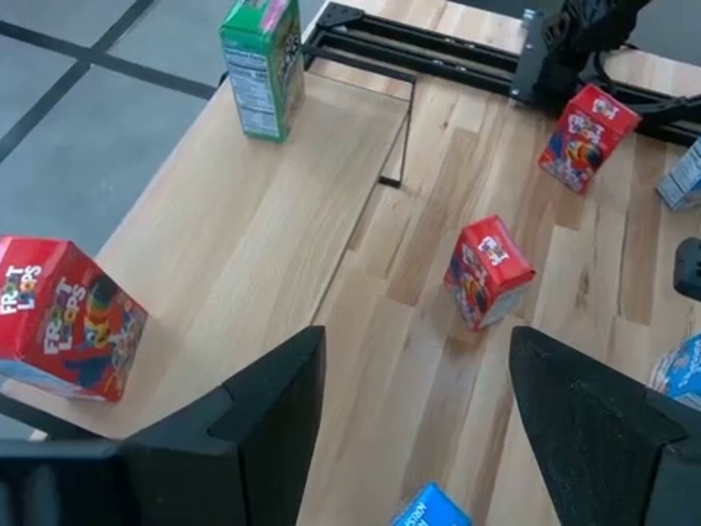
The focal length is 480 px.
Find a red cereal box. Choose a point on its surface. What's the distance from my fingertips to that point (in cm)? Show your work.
Where the fingertips would meet: at (425, 349), depth ≈ 11.0 cm
Red cereal box: at (598, 122), depth ≈ 54.4 cm
Forward = object depth − fingertip depth = 54.4 − 11.0 = 43.4 cm
Right of the fingertips ≈ 24.1 cm
Down from the fingertips ≈ -18.7 cm
Straight-line distance = √(forward² + right² + down²) = √(43.4² + 24.1² + (-18.7)²) = 53.0 cm
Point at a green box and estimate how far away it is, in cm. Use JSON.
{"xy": [259, 31], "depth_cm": 36.2}
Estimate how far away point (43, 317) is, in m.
0.260
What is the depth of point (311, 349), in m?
0.090
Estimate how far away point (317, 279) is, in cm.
40.2
